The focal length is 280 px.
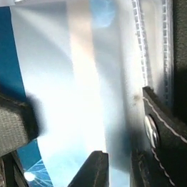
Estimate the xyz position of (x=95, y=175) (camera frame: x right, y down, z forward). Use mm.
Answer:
(1, 22, 77)

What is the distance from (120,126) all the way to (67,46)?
0.032 m

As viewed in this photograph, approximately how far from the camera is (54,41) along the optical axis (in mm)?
98

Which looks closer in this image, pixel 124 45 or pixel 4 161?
pixel 124 45

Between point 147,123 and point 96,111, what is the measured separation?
0.075 ft

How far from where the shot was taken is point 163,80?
0.263 ft

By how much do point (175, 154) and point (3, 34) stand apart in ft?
0.250

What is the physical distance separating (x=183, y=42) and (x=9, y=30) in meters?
0.066

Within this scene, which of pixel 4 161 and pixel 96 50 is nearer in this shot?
pixel 96 50

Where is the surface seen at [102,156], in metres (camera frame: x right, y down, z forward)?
(0.003, 0.020, 0.089)

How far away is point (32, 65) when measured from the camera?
4.17 inches

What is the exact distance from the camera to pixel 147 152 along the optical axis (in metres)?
0.090

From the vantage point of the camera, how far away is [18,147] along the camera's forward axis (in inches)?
4.58

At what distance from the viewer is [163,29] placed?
7.5 cm

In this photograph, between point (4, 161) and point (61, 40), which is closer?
point (61, 40)

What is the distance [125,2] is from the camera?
0.258ft

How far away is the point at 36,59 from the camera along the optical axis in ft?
0.342
